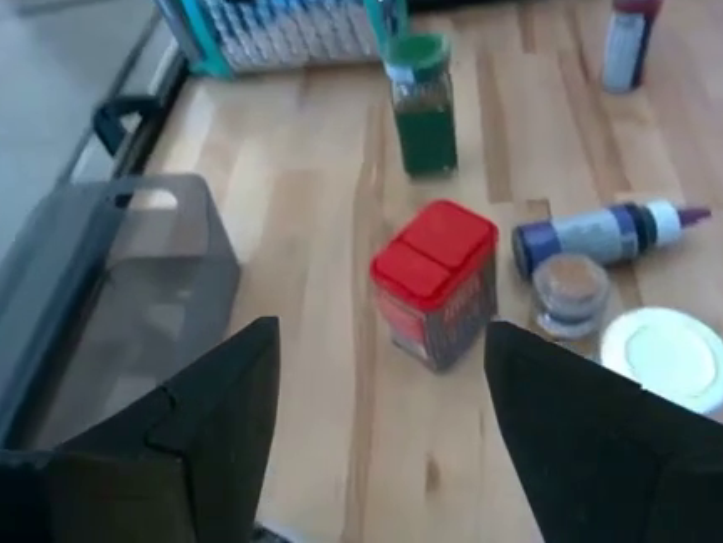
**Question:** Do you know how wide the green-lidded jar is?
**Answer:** roughly 4.0 cm

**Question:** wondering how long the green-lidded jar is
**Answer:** roughly 10.4 cm

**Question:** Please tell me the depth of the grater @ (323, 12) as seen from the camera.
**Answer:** roughly 48.8 cm

